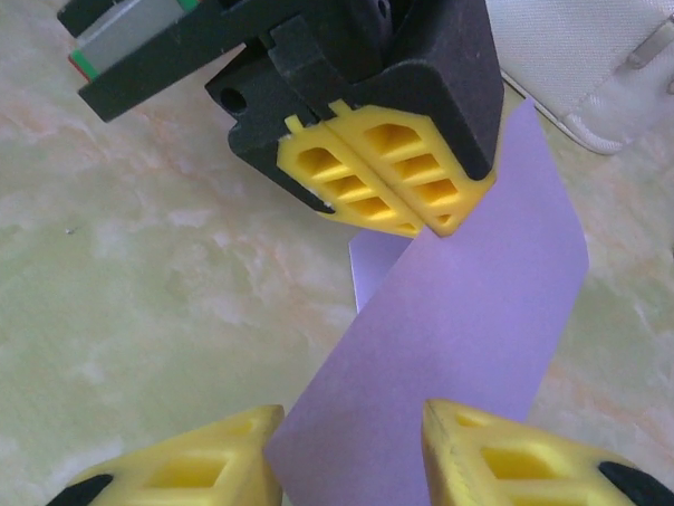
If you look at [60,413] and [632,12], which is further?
[632,12]

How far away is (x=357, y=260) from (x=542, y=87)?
18.1 centimetres

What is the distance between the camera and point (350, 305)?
0.172 metres

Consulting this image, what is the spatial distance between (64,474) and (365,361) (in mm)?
90

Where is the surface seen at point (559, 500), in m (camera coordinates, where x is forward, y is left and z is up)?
(0.057, -0.030, -0.033)

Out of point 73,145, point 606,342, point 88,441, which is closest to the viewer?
point 88,441

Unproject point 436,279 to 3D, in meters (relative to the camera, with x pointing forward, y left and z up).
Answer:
(0.122, -0.028, -0.008)

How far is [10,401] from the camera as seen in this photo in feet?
0.398

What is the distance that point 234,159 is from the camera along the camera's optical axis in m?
0.185

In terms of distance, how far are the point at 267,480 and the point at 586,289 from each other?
0.676 feet

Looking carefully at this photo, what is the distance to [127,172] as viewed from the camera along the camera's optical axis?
16.5 centimetres

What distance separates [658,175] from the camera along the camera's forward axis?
0.307 metres

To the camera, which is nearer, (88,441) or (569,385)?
(88,441)

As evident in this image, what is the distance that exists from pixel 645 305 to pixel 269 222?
0.691 ft

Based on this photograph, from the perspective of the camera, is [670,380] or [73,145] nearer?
[73,145]

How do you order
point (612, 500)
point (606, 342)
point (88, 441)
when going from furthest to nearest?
point (606, 342) → point (88, 441) → point (612, 500)

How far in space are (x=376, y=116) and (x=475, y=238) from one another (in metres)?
0.071

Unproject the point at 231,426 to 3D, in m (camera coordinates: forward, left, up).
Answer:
(0.081, 0.020, -0.032)

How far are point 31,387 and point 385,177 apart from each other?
0.379 feet

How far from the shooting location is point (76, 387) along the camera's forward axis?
0.420 ft

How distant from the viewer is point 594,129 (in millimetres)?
265

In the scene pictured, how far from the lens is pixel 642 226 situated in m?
0.270

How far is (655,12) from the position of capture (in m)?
0.217
